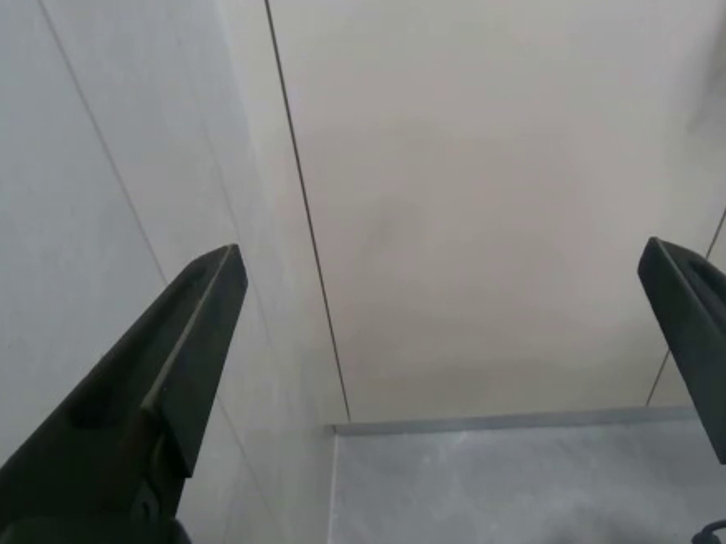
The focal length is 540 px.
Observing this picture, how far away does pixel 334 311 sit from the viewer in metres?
0.57

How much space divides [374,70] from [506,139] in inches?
4.81

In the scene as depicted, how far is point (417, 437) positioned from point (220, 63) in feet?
1.91

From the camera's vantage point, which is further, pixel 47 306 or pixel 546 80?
pixel 546 80

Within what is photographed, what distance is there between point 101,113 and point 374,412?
21.86 inches

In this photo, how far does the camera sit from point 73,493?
0.07 meters

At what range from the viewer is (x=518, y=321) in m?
0.58

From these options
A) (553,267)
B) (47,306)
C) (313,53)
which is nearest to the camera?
(47,306)

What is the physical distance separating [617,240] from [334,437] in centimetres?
47.7

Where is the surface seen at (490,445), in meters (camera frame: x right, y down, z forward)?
(0.185, 0.248, 0.759)

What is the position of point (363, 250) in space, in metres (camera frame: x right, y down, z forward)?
(0.003, -0.021, 0.521)

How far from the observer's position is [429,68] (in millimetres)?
402

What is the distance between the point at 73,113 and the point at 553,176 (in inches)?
14.94

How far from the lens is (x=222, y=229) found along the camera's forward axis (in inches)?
13.61

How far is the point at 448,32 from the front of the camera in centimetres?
38.4

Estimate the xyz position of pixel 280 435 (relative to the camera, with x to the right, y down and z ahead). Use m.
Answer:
(-0.069, 0.142, 0.475)

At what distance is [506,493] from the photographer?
2.324 feet

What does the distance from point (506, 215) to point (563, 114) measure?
10.4 cm

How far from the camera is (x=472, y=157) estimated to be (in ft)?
1.49

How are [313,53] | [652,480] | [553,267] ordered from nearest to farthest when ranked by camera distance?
[313,53]
[553,267]
[652,480]

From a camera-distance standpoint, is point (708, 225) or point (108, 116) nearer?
point (108, 116)

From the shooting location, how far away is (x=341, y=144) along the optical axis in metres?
0.45

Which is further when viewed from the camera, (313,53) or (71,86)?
(313,53)
